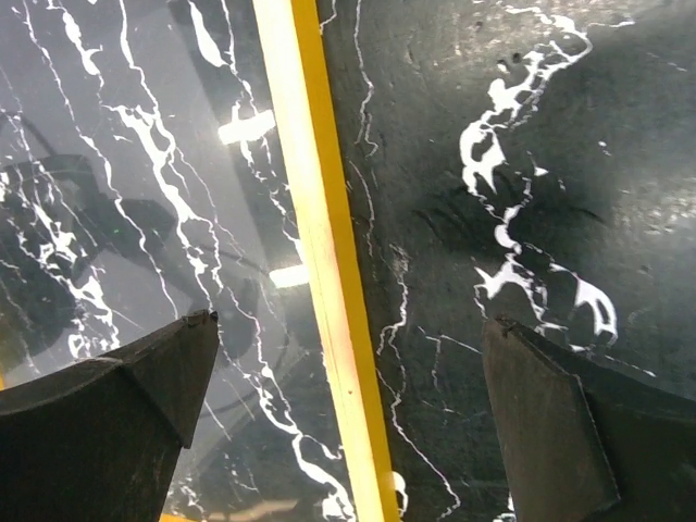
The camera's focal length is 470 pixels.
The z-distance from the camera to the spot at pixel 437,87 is 17.4 cm.
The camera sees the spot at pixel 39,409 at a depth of 7.2 cm.
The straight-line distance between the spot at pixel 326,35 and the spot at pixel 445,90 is 5.1 cm.
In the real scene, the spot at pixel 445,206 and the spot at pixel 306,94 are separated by 6.9 cm, point to point.
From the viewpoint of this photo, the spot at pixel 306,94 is 17.7 cm away.
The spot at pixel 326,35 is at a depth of 18.3 cm.
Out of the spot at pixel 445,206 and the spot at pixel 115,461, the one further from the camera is the spot at pixel 445,206.
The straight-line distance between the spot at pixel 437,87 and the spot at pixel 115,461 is 15.3 cm.
